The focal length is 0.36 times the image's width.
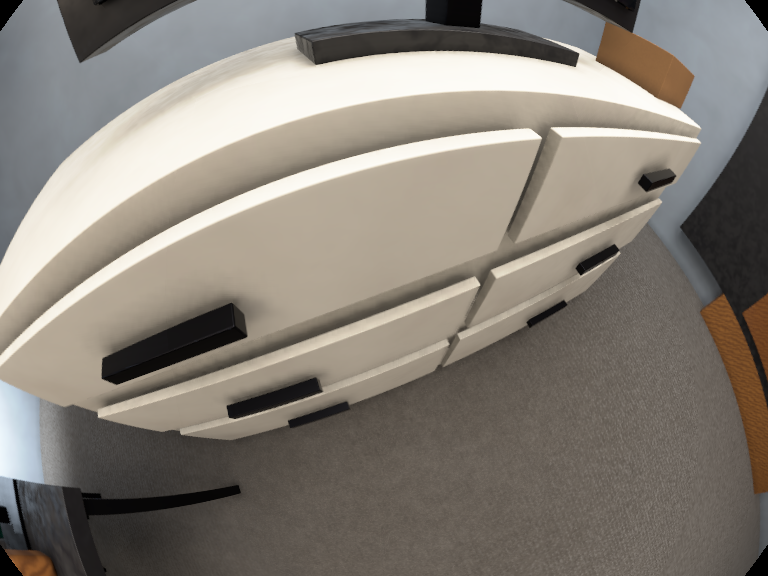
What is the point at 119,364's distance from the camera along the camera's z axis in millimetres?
171

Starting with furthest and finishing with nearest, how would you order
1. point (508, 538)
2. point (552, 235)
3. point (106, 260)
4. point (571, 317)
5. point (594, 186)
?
point (571, 317) → point (508, 538) → point (552, 235) → point (594, 186) → point (106, 260)

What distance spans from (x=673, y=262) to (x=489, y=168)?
7.246 ft

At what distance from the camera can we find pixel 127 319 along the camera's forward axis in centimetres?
17.0

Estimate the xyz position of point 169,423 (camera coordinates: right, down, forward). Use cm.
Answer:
(-46.6, 29.4, 42.7)

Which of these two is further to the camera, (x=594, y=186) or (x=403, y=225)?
(x=594, y=186)

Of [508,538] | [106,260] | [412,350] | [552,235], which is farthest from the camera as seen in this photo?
[508,538]

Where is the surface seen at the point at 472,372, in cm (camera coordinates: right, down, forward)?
(33.4, 31.9, 98.2)

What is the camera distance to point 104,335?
0.167m

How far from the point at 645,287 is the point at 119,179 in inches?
79.01

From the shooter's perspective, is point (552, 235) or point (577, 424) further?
point (577, 424)

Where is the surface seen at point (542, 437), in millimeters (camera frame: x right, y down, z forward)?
(599, 565, 828)

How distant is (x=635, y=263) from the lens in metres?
1.204

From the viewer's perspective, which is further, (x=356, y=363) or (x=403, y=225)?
(x=356, y=363)

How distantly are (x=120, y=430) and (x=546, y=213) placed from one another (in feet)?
5.973

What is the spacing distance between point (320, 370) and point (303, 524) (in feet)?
2.517

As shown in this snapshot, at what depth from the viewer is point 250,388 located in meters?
0.404

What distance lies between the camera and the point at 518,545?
615mm

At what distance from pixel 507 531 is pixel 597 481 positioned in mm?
431

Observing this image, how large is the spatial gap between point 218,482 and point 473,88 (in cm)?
130.9

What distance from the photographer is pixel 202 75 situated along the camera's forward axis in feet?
1.044

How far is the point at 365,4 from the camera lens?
2.354 ft

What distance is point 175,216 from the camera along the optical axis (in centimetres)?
16.1
